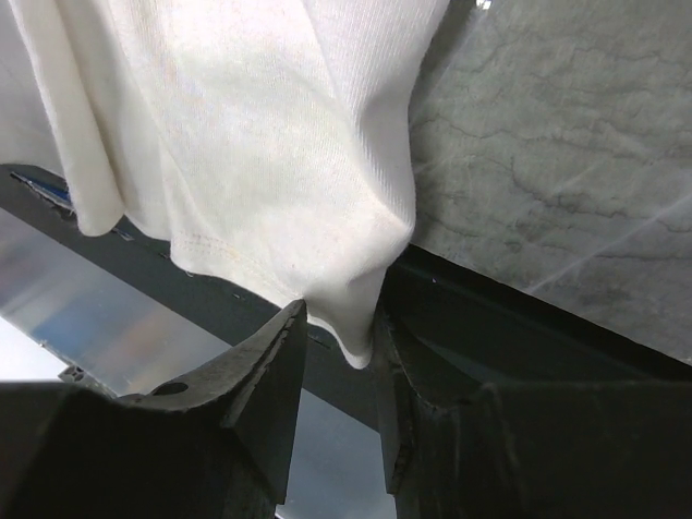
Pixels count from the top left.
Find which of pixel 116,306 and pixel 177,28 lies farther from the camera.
Measured from the camera, the farther of pixel 116,306 and pixel 177,28 is pixel 116,306.
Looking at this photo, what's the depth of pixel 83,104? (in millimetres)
The z-distance from the camera to pixel 83,104 is 145mm.
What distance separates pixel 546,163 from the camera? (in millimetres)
Judging by eye, pixel 546,163 is 87mm from the camera.
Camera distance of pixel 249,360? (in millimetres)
Along the camera's viewing axis, pixel 249,360 is 92mm out.
